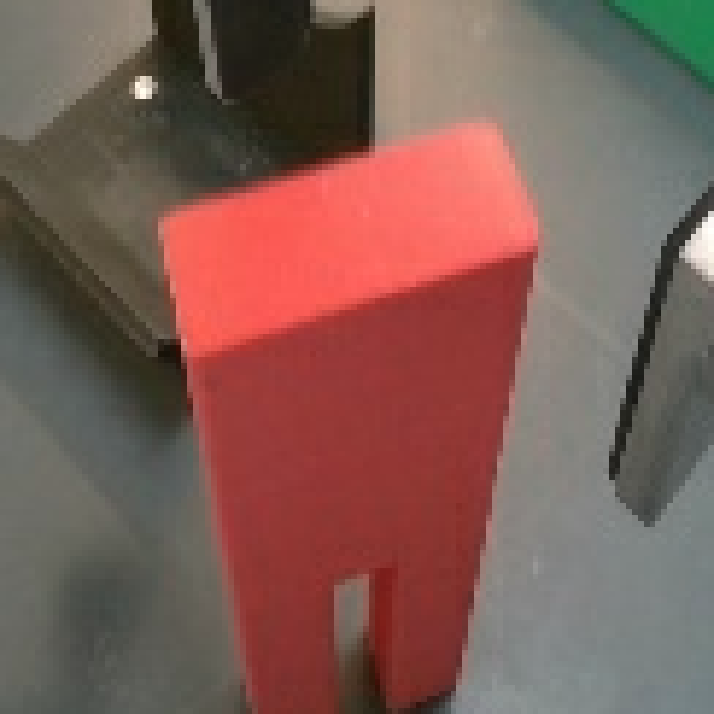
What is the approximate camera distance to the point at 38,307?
0.347 metres

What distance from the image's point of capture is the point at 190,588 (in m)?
0.294

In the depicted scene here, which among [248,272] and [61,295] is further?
[61,295]

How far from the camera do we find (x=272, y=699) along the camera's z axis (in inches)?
9.38

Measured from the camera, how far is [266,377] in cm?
15.7

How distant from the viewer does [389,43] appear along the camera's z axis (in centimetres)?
41.6

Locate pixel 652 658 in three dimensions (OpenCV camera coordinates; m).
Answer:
(0.093, 0.071, 0.282)

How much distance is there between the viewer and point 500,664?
281 mm

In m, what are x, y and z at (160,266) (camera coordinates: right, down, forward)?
(-0.073, -0.025, 0.347)

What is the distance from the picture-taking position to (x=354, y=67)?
31.8cm

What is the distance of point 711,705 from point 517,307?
16.0 cm

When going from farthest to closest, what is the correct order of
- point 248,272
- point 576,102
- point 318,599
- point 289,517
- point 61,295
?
point 576,102 → point 61,295 → point 318,599 → point 289,517 → point 248,272

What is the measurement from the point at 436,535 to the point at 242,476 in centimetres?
5.7

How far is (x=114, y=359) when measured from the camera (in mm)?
335

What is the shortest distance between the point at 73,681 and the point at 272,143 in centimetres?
17.5

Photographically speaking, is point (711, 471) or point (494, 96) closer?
point (711, 471)

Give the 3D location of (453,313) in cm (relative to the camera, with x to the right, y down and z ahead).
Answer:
(1.7, -0.6, 16.3)

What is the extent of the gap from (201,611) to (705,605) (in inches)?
6.39

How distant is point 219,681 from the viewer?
27.9 centimetres

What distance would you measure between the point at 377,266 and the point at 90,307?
0.217 metres

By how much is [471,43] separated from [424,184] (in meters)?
0.268

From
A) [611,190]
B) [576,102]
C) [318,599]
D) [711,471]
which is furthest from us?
[576,102]
